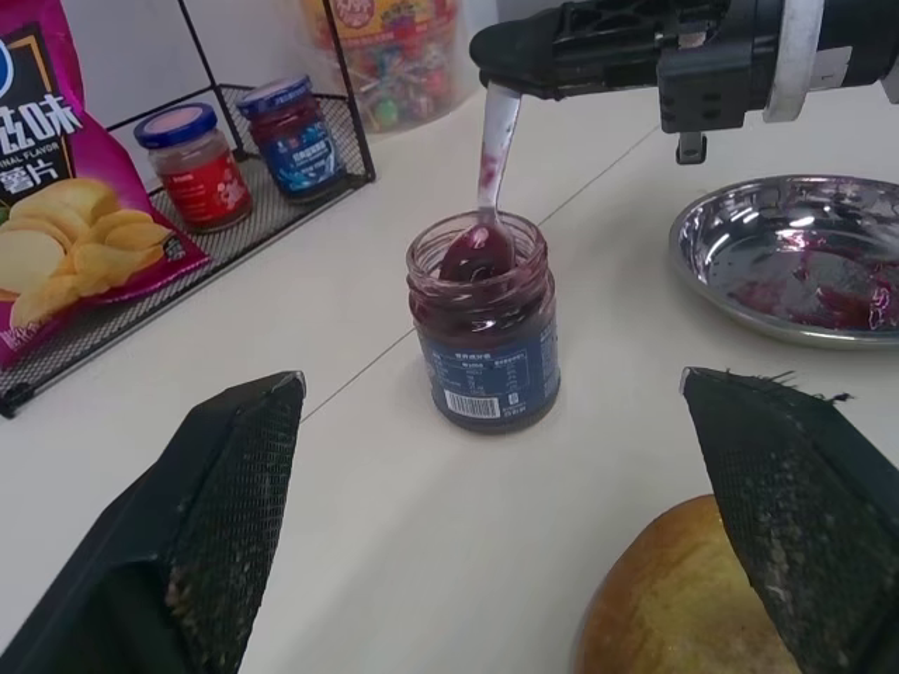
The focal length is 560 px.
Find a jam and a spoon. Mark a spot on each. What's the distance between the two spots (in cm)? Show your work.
Jam: pixel (488, 329), depth ≈ 20.1 cm
Spoon: pixel (482, 252), depth ≈ 20.6 cm
Offset across the image ≈ 2.9 cm
Depth offset = 20.6 - 20.1 = 0.5 cm
Total distance = √(offset across the image² + depth offset²) = √(2.9² + 0.5²) = 2.9 cm
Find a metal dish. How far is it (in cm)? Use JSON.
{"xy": [794, 253], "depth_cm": 28.6}
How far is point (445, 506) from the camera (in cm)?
21.9
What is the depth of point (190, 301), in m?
0.367
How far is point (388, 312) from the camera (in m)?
0.321
